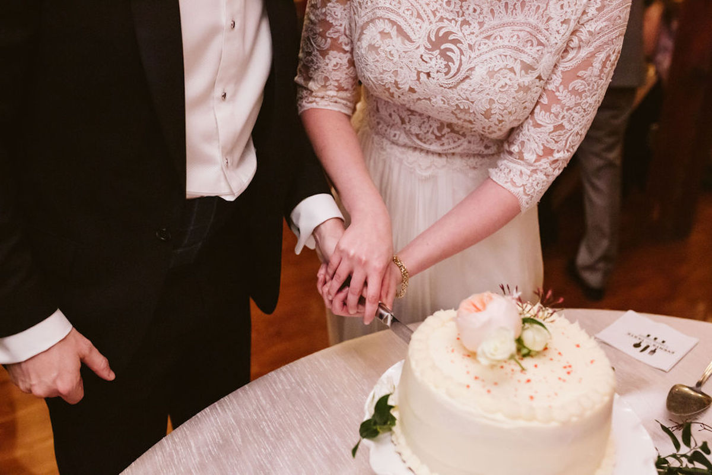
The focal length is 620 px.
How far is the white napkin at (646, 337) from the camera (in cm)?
140.8
